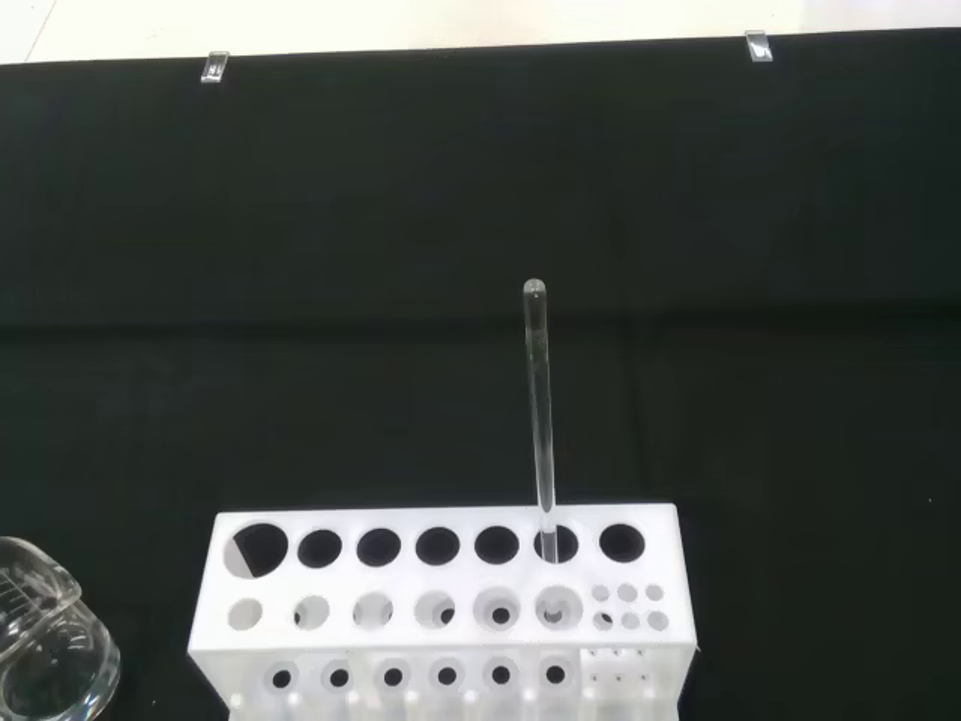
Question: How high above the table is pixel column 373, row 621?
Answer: about 0.081 m

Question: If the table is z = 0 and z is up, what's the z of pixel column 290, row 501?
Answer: about 0.000 m

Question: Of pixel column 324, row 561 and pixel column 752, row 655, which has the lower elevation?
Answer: pixel column 752, row 655

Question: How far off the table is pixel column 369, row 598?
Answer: about 0.084 m

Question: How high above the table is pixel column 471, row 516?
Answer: about 0.088 m

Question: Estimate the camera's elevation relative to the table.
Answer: about 0.483 m

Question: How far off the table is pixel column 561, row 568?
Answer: about 0.088 m

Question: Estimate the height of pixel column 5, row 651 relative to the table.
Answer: about 0.081 m

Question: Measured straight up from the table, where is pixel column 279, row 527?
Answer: about 0.086 m

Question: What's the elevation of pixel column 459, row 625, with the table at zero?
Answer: about 0.088 m

